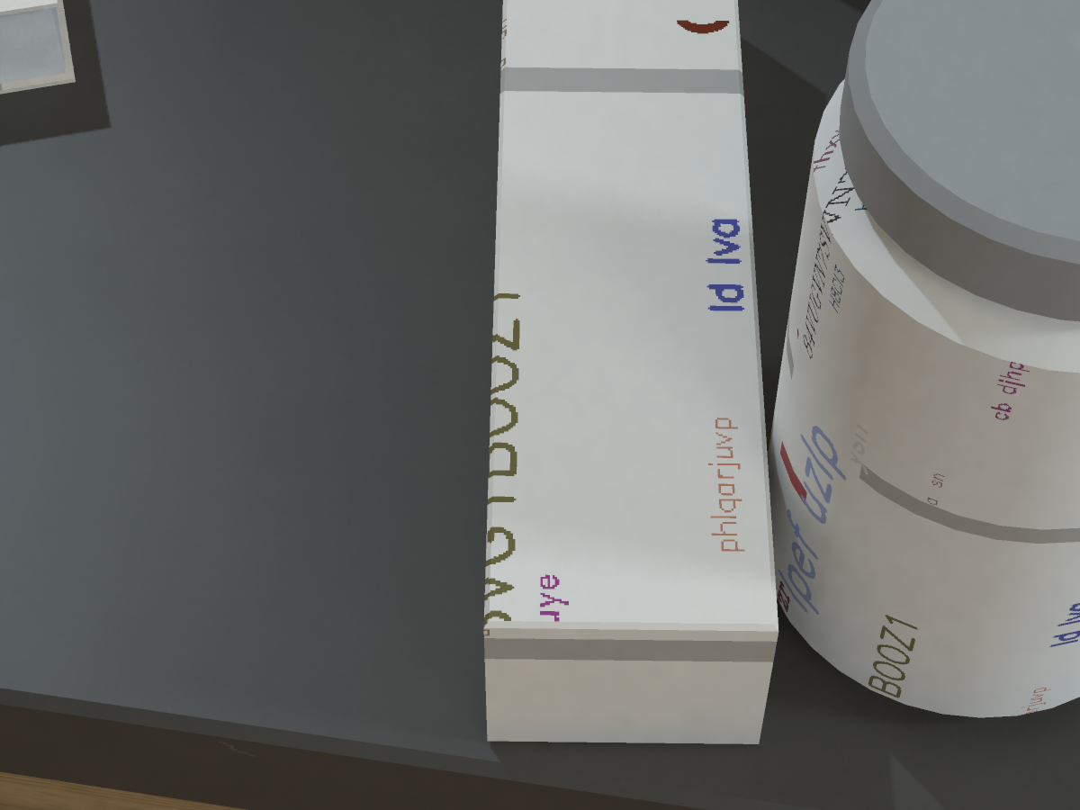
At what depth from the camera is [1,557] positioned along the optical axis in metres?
0.382

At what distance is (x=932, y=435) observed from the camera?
303mm

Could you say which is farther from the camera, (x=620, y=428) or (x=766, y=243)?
(x=766, y=243)

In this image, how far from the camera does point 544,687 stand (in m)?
0.345

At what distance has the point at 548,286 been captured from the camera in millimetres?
371

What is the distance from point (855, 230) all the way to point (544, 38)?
5.05 inches

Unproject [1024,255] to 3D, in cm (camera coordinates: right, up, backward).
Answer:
(6.1, 1.9, -27.3)

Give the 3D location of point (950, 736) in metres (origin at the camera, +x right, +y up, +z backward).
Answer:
(0.068, -0.055, -0.361)

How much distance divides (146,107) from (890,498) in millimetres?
200

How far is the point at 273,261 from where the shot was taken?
42.4 cm

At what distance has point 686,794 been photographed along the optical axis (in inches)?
13.99

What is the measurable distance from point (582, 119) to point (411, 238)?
50 mm

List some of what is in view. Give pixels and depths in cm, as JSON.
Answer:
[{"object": "box", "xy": [625, 384], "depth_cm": 35.8}]

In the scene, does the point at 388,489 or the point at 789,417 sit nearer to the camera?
the point at 789,417

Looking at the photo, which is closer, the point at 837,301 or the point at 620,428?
the point at 837,301

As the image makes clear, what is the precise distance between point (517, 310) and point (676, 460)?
4.0 centimetres

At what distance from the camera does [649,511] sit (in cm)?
34.3

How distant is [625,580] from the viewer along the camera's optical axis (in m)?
0.335
